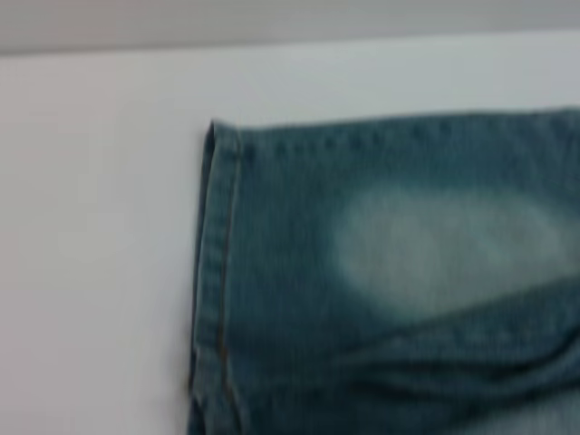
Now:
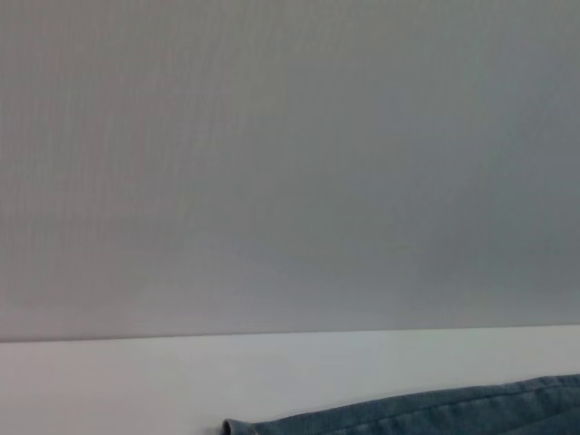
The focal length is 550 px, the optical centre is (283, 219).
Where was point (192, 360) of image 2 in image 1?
[310, 70]
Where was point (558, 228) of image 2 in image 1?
out of view
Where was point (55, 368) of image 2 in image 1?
[208, 76]
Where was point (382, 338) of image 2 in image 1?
[481, 50]
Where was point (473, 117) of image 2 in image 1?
out of view
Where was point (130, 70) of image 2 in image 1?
out of view
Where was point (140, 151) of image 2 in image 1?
out of view
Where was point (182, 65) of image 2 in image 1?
out of view
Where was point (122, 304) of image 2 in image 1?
[251, 23]
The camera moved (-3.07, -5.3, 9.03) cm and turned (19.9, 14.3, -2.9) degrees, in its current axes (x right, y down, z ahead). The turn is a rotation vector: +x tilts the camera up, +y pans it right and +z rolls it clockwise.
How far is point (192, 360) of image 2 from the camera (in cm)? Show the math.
Match in image 1: (310, 70)
Lens distortion: small
With the camera's turn undone = (310, 70) rotated by (-19.9, -14.3, 2.9) degrees = (174, 263)
Parallax in y = 263 - 360 = -97 px
Pixels from centre = 263 - 219 = 44 px
Depth = (focal length * move down - pixels from centre * move ahead) / parallax = (550 * (-5.3) - 44 * 9.03) / (-97) = (-2915 - 397.32) / (-97) = -3312.32 / (-97) = 34.1 cm
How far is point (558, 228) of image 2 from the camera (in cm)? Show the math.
Match in image 1: out of view, so can't triangulate
Depth ≈ 39.2 cm
